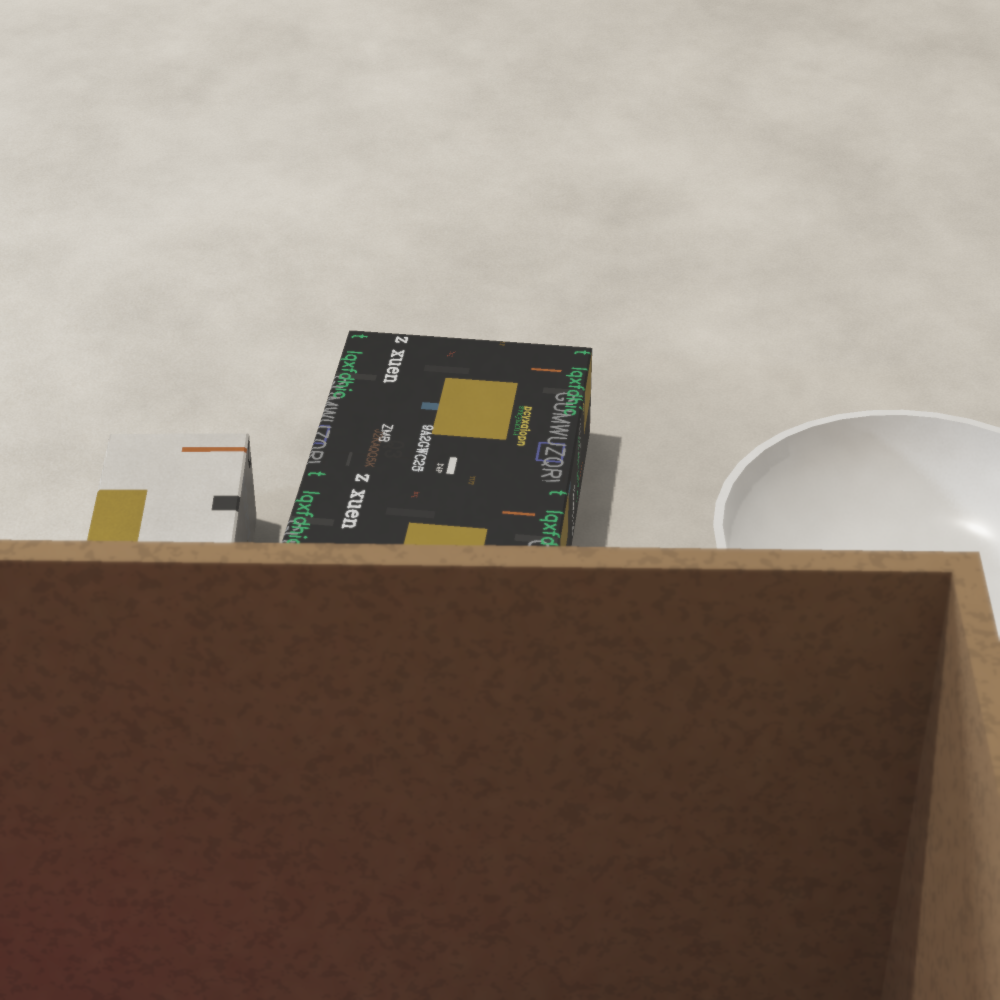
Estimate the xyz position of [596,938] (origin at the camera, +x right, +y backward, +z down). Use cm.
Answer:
(2.1, -47.6, 9.4)

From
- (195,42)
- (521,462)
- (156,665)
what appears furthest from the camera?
(195,42)

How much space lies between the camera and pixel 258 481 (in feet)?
2.574

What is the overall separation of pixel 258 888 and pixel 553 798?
2.69 inches

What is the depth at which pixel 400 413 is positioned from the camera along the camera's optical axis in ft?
2.466

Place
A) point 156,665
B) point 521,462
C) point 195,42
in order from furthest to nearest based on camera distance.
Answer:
point 195,42, point 521,462, point 156,665

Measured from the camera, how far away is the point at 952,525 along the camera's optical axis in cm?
75.4

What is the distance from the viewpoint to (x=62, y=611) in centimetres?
42.0

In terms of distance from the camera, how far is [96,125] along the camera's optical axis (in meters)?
0.982

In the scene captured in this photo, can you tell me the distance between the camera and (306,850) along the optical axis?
0.461 m

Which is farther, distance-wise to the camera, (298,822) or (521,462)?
(521,462)

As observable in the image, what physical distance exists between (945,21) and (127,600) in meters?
0.742

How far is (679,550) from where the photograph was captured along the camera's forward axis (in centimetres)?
41.4

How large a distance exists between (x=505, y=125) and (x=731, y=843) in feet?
1.894

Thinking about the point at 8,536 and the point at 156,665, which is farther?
the point at 8,536

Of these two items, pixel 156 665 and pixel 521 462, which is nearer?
pixel 156 665

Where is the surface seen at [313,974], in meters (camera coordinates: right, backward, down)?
(-0.041, -0.486, 0.104)

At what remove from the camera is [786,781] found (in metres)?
0.445

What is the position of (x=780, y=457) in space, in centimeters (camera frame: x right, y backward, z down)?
(9.5, -75.0, -1.4)

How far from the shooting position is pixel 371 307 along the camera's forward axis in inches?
34.24

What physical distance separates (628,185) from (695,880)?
0.523 m

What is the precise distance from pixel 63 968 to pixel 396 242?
1.548 feet

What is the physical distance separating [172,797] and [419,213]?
0.507 m
